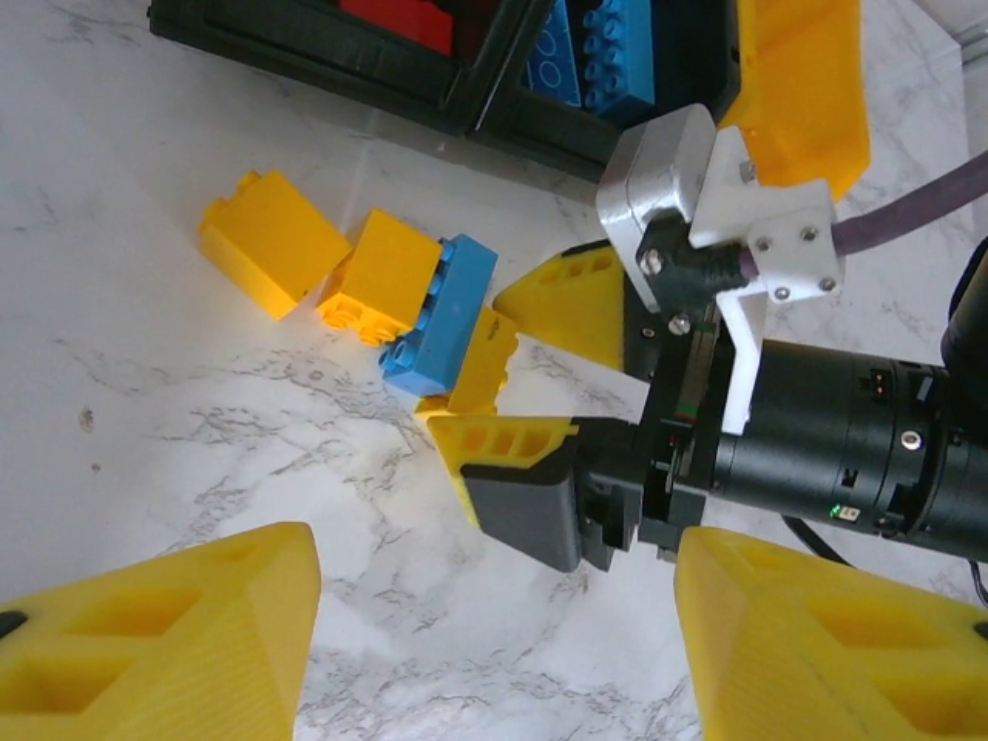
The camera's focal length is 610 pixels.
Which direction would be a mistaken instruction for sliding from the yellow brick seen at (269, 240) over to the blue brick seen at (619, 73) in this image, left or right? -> Left.
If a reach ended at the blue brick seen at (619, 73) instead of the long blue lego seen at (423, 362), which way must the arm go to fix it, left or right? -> Left.
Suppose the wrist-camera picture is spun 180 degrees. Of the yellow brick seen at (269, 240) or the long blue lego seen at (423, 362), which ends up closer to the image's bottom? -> The yellow brick.
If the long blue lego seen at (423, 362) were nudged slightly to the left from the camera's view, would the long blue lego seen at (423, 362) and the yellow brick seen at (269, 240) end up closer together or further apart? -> Closer together.
